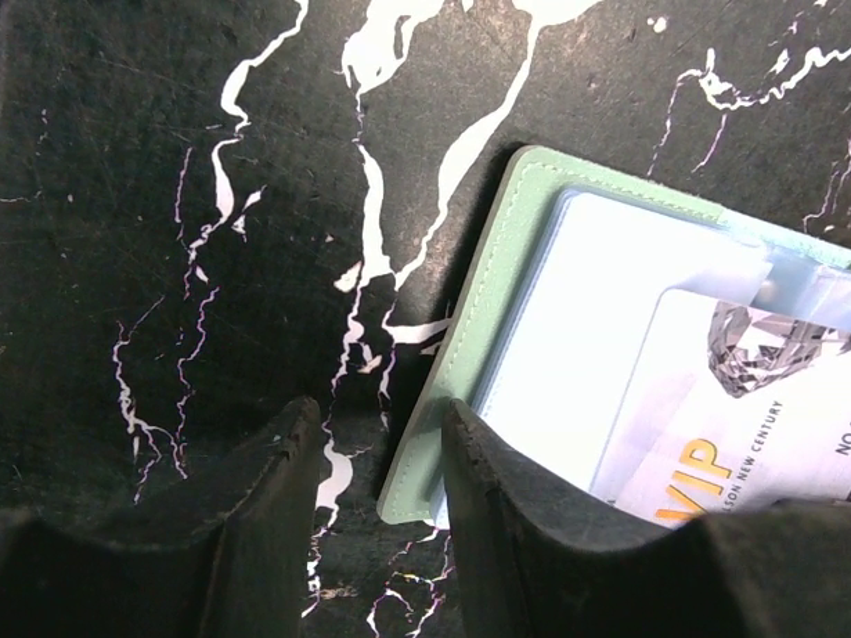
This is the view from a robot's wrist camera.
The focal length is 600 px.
The whitish pocketed card at (767, 393) would fall on which page of a book spread, left or right, if the image is printed as-is?
right
Which way, left or right, should you tell someone standing in front of the camera and facing it to turn so the whitish pocketed card at (767, 393) is straight ahead?
left
